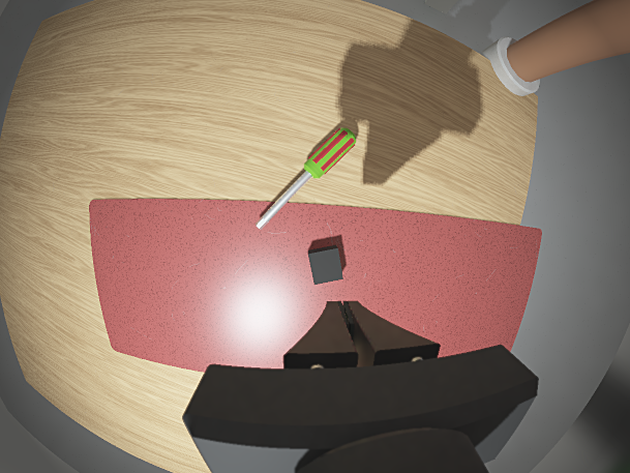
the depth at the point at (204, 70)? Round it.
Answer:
23 cm
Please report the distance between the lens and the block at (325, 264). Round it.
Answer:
25 cm
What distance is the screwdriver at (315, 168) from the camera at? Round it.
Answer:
23 cm
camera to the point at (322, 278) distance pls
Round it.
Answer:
25 cm
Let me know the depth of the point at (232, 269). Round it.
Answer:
26 cm
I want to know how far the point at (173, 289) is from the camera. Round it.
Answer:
26 cm
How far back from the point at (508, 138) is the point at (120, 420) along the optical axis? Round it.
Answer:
5 cm
